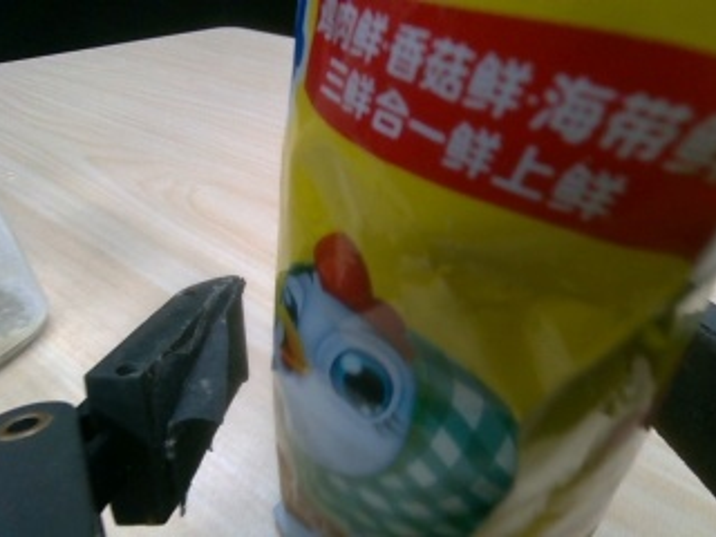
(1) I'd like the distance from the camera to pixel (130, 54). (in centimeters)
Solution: 52.8
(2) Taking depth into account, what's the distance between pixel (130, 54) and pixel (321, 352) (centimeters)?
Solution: 57.2
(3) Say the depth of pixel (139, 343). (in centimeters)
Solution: 7.2
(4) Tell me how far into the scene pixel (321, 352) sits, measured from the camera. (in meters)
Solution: 0.065
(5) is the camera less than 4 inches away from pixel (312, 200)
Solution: Yes
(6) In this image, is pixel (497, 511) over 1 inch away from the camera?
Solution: Yes
